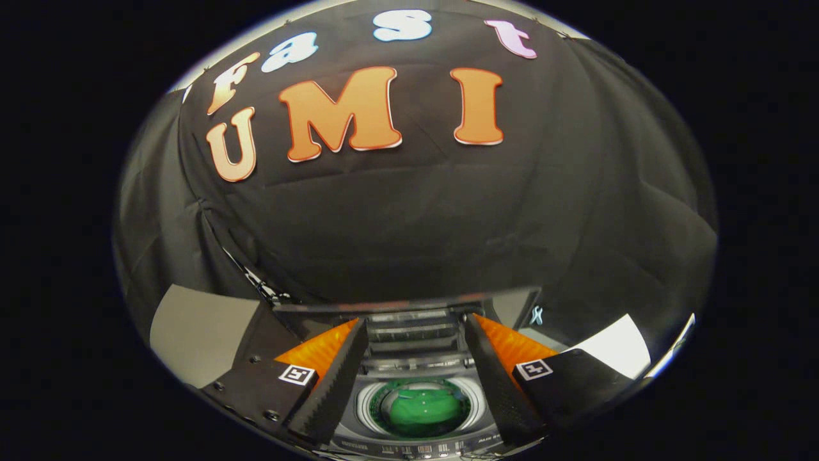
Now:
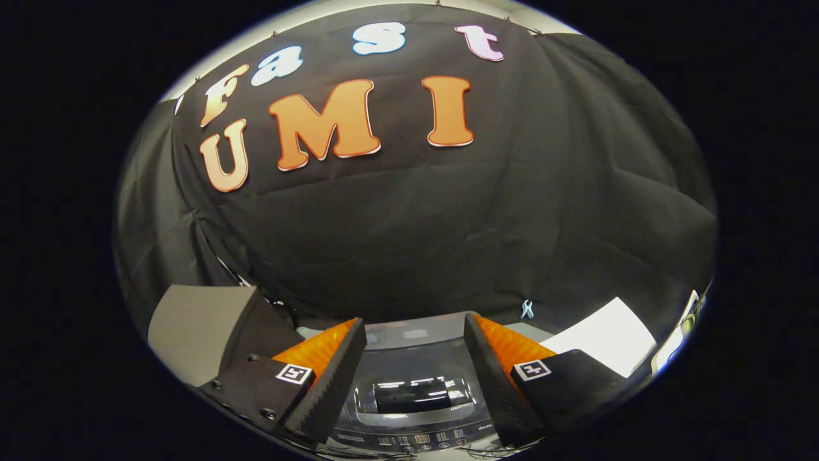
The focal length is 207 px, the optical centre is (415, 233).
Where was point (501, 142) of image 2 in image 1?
[531, 143]
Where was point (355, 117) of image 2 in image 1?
[374, 107]
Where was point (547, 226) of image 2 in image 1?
[568, 235]
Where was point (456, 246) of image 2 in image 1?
[474, 250]
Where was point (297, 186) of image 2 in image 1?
[308, 179]
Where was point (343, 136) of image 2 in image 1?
[360, 127]
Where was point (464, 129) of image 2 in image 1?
[494, 127]
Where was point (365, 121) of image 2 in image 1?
[385, 112]
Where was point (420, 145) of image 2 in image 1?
[444, 141]
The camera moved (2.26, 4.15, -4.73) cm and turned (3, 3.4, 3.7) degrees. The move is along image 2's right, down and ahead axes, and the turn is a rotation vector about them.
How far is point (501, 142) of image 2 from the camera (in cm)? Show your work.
Match in image 1: (531, 143)
Lens distortion: too large to triangulate
Depth ≈ 65.1 cm
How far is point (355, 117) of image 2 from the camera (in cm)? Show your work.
Match in image 1: (374, 107)
Lens distortion: too large to triangulate
Depth ≈ 55.2 cm
